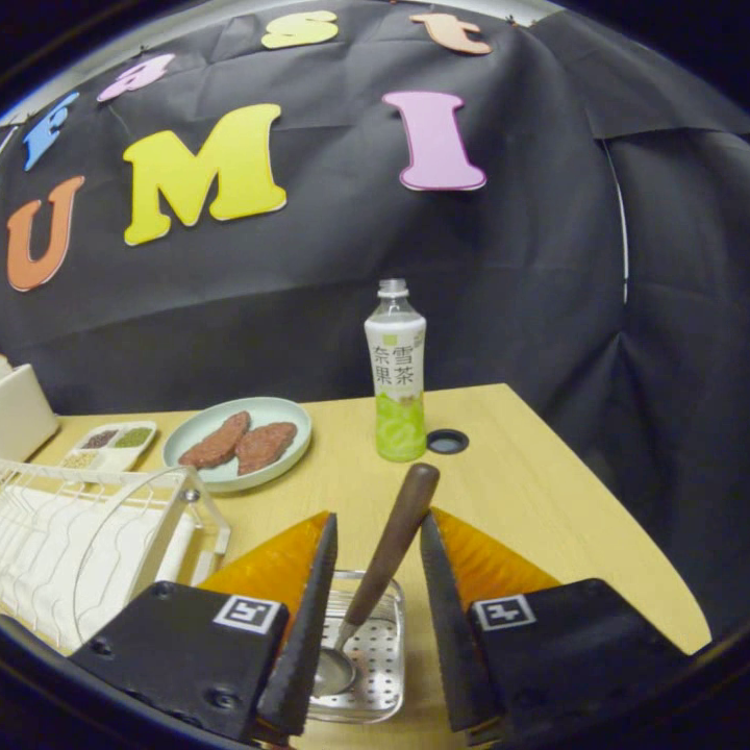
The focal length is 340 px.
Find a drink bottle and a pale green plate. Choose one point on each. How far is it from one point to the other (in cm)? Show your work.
Drink bottle: pixel (396, 375), depth ≈ 32.2 cm
Pale green plate: pixel (230, 481), depth ≈ 30.4 cm
Difference across the image ≈ 20.8 cm
Depth difference = 32.2 − 30.4 = 1.8 cm
Total distance = √(difference across the image² + depth difference²) = √(20.8² + 1.8²) = 20.9 cm
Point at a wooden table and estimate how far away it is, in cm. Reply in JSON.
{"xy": [539, 500], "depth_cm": 28.1}
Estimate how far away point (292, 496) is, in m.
0.322
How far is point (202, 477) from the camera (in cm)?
33.9
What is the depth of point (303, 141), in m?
0.435
